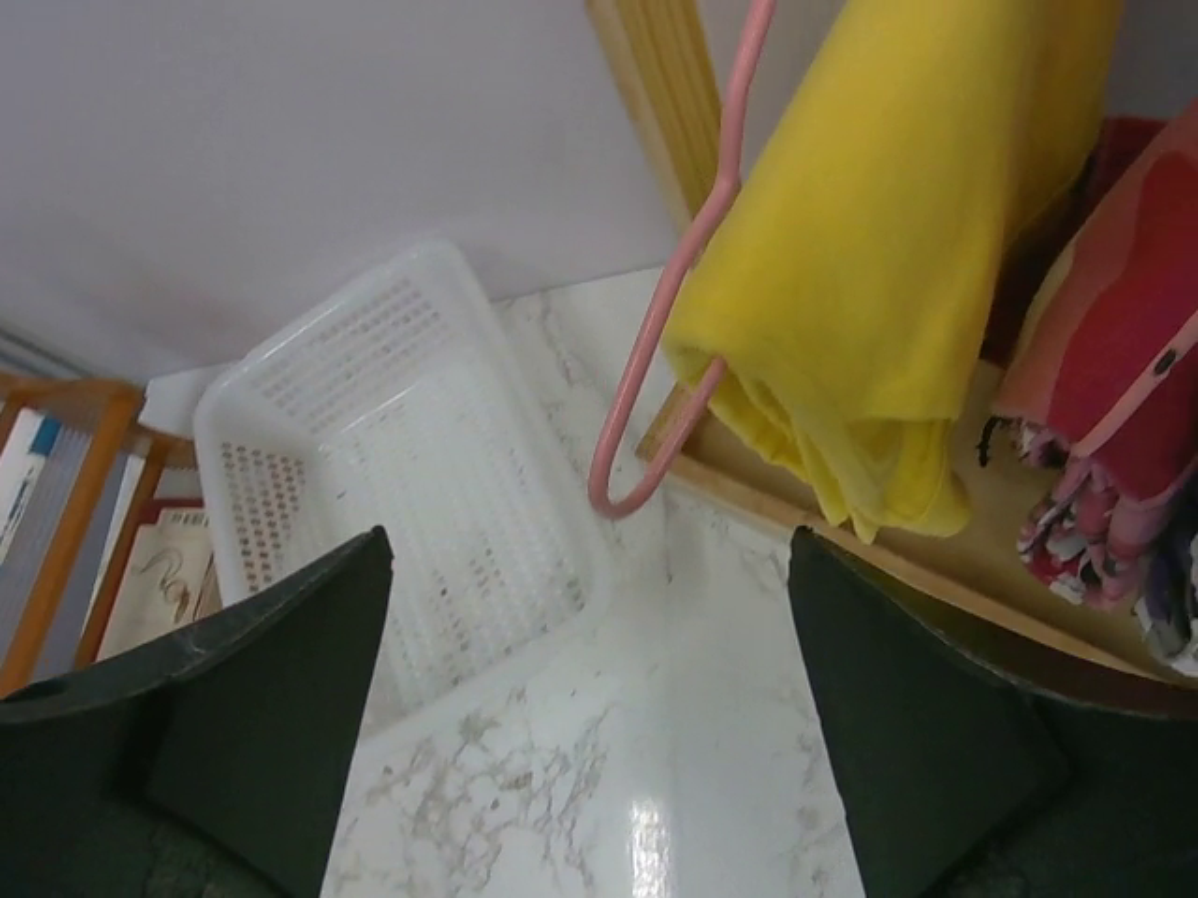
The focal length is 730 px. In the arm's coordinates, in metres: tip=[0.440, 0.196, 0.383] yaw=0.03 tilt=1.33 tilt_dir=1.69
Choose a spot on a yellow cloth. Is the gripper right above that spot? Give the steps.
Yellow cloth: at (942, 120)
Spot straight below the gripper: (798, 718)
Offset right in the image ≈ 0.091 m
Offset up in the image ≈ 0.115 m
Image right, in the arm's axes = (cos(yaw), sin(yaw)) = (cos(0.03), sin(0.03)) = (1.000, 0.030)
Image up, in the arm's axes = (-sin(yaw), cos(yaw)) = (-0.030, 1.000)
Move = offset right × image right + offset up × image up = 0.091 × (1.000, 0.030) + 0.115 × (-0.030, 1.000) = (0.088, 0.118) m
New position = tip + move = (0.440, 0.196) + (0.088, 0.118) = (0.528, 0.314) m
Distance to move = √(0.088² + 0.118²) = 0.147 m
Lined up (within 0.02 m)? 0.147 ≥ 0.02, so no
